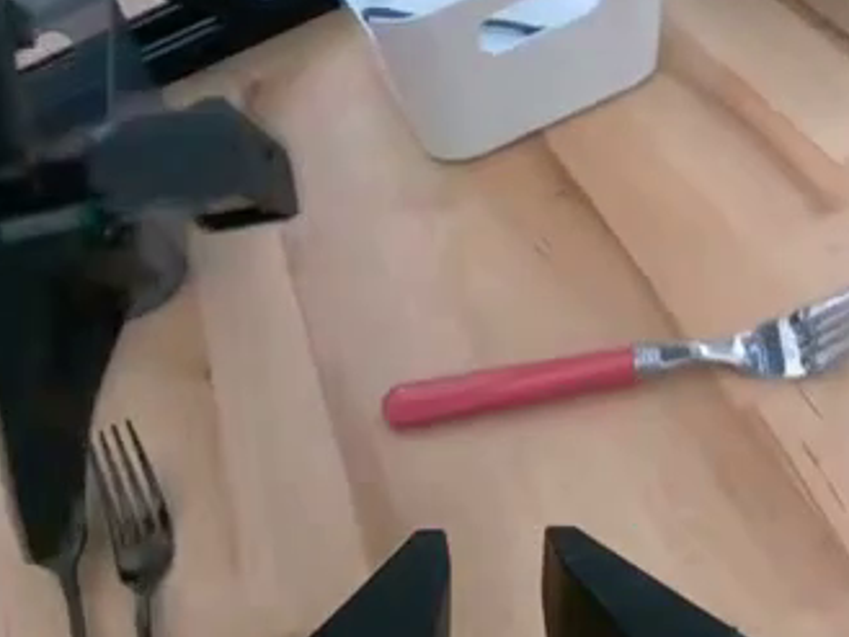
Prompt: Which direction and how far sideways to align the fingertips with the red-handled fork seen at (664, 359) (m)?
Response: 0.075 to the right

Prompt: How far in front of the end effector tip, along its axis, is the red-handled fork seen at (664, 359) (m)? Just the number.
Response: 0.193

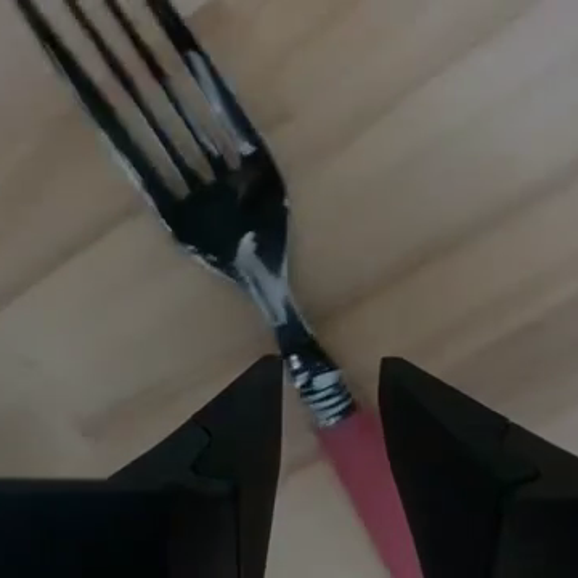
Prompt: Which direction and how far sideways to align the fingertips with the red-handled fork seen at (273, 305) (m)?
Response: 0.014 to the left

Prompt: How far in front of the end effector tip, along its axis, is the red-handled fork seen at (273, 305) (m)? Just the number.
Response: 0.006

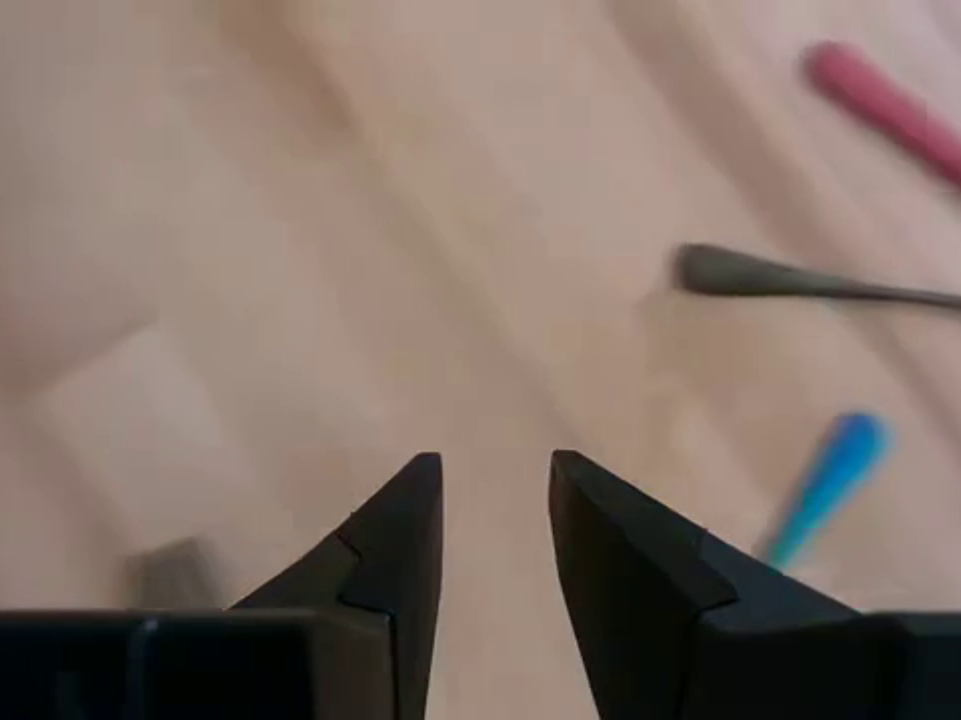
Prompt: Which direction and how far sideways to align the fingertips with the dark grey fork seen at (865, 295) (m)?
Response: 0.156 to the right

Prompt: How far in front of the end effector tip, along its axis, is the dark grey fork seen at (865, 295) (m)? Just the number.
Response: 0.152

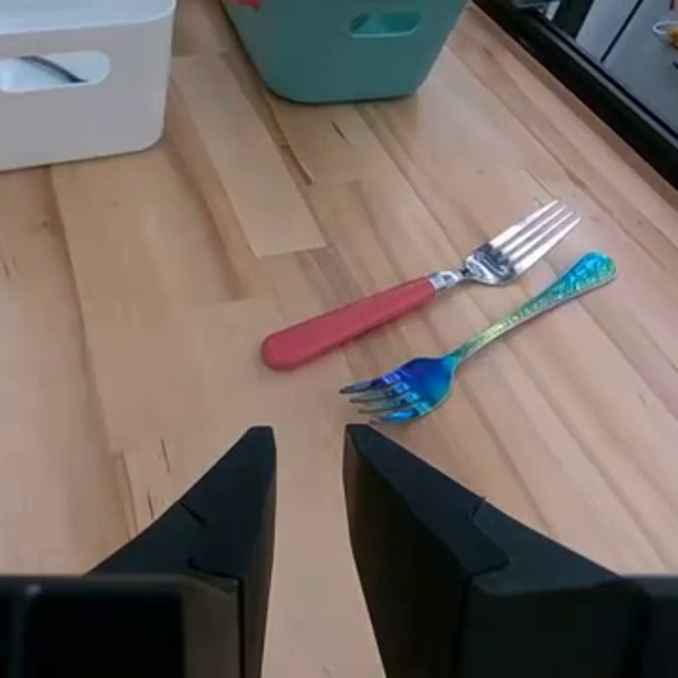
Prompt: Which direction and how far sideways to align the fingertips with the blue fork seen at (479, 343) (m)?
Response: 0.098 to the right

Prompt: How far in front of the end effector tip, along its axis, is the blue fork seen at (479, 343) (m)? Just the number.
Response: 0.186

